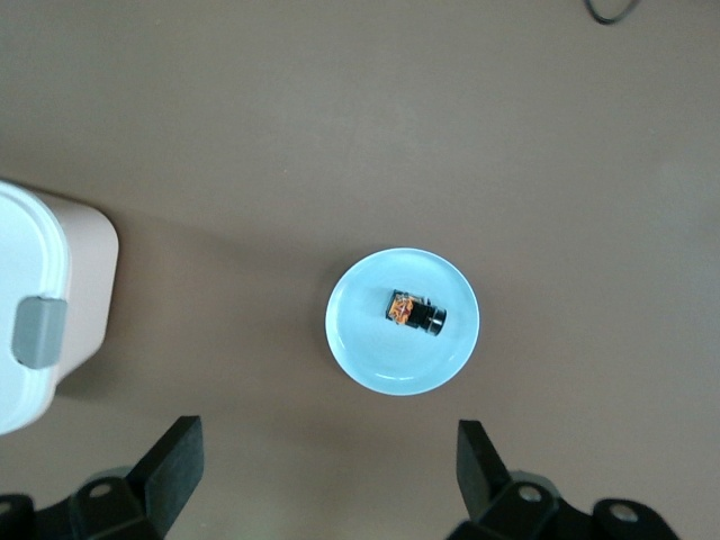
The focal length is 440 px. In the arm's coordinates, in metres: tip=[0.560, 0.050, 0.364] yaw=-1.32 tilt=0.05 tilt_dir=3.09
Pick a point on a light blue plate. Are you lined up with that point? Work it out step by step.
Light blue plate: at (394, 359)
Going straight down, the gripper lands at: (355, 273)
Gap right in the picture ~ 0.047 m
Gap up in the picture ~ -0.110 m
Picture right, in the arm's axes = (cos(yaw), sin(yaw)) = (cos(-1.32), sin(-1.32)) = (0.248, -0.969)
Picture up, in the arm's axes = (-sin(yaw), cos(yaw)) = (0.969, 0.248)
Move = gap right * picture right + gap up * picture up = 0.047 * (0.248, -0.969) + (-0.110) * (0.969, 0.248) = (-0.095, -0.073) m
New position = tip + move = (0.560, 0.050) + (-0.095, -0.073) = (0.465, -0.023) m
Distance to move = sqrt((-0.095)**2 + (-0.073)**2) = 0.120 m
Lined up (within 0.02 m)? 0.120 >= 0.02, so no
